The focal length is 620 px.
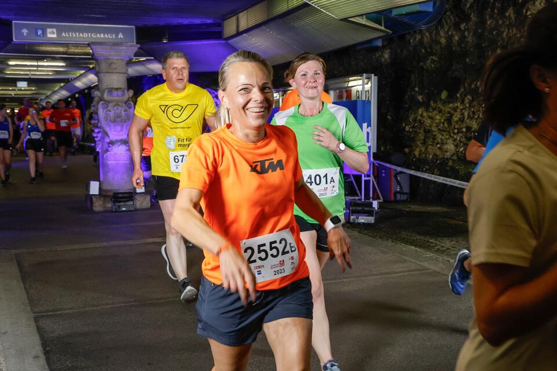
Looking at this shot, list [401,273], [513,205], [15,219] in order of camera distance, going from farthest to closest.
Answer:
[15,219], [401,273], [513,205]

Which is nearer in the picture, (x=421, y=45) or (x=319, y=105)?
(x=319, y=105)

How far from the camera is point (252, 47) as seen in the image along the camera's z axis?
45.9ft

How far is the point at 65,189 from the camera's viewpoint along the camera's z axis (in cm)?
1333

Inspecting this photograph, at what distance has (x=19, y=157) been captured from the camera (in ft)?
80.2

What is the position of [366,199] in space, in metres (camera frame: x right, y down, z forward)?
(1.46, 0.23, 10.24)

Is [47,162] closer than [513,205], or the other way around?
[513,205]

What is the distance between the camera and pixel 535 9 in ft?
28.0

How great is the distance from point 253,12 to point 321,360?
10135 mm

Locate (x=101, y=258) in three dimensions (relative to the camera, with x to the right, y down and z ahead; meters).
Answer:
(-1.93, 0.79, 6.74)

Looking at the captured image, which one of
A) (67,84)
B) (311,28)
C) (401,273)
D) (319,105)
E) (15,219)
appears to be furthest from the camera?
(67,84)

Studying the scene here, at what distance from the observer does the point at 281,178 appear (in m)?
2.44

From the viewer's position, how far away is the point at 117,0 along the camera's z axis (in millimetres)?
10547

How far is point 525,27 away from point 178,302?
13.9 ft

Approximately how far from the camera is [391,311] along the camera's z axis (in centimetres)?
482

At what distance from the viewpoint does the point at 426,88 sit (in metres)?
10.9

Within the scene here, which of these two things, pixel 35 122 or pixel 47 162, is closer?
pixel 35 122

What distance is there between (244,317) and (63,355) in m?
2.11

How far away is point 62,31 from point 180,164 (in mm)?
6366

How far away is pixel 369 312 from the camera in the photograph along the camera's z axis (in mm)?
4809

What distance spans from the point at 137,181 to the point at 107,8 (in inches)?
282

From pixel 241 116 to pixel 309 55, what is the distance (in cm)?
144

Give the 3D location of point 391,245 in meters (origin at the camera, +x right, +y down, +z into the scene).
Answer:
(1.31, 0.70, 7.18)
